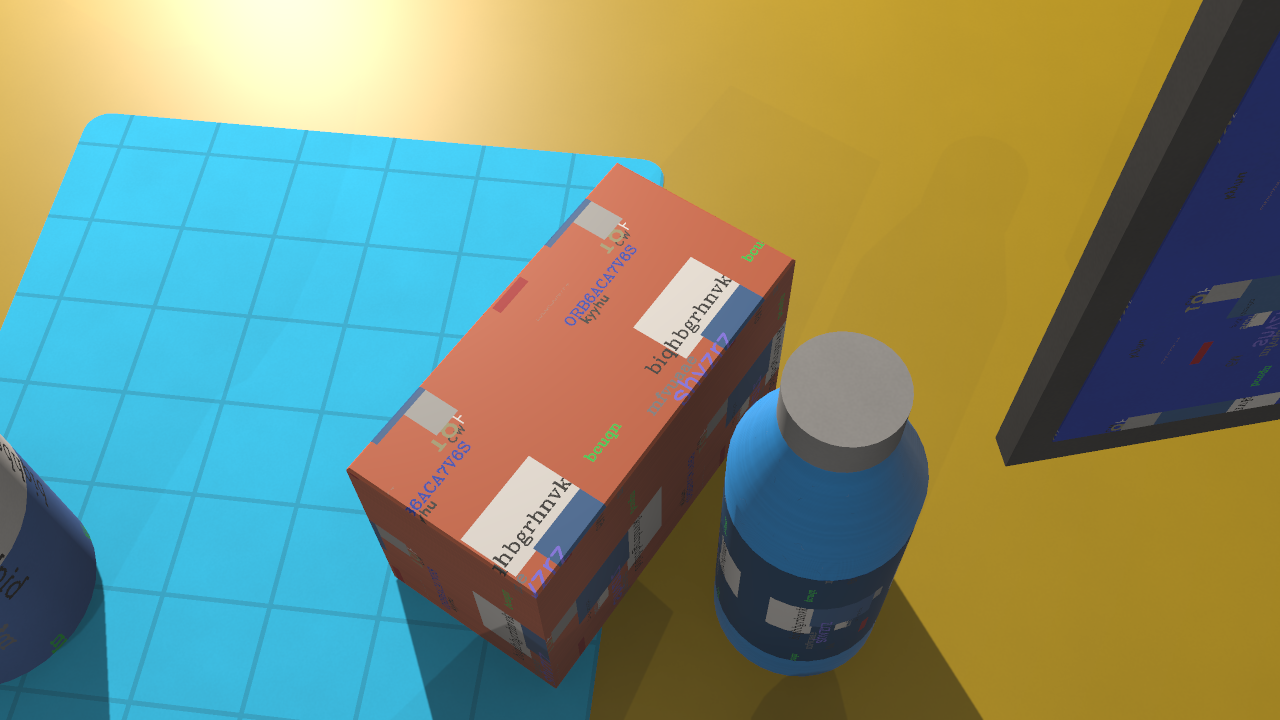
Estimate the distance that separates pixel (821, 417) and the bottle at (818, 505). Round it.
3 centimetres
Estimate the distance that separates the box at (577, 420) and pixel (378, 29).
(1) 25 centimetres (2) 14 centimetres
(1)
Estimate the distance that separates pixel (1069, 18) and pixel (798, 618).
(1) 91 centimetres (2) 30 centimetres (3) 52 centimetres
(2)
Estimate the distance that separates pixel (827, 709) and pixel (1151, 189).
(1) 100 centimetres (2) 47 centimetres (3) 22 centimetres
(3)
